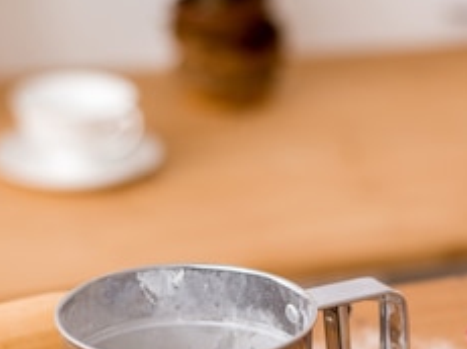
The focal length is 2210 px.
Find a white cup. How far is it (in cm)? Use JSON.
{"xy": [77, 115], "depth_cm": 178.9}
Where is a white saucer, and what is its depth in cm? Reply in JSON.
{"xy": [69, 170], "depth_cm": 177.9}
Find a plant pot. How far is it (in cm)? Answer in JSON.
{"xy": [227, 43], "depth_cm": 193.7}
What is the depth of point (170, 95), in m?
2.010
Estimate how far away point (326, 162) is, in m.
1.869
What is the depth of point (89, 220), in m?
1.737
